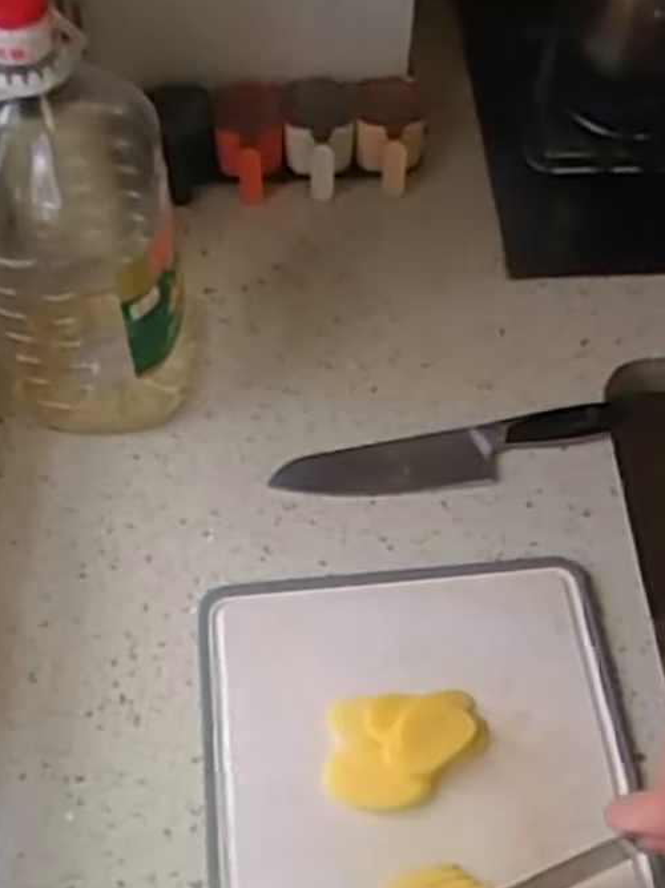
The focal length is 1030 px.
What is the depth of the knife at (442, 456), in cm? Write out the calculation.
Edges: (271, 487), (614, 423)
Real span parallel to the image plane ~ 28.0 cm
Span in the image = sqrt((614 - 271)**2 + (487 - 423)**2) = 349 px
Depth = focal length * real span / span in the image = 1030 * 28.0 / 349 = 82.6 cm
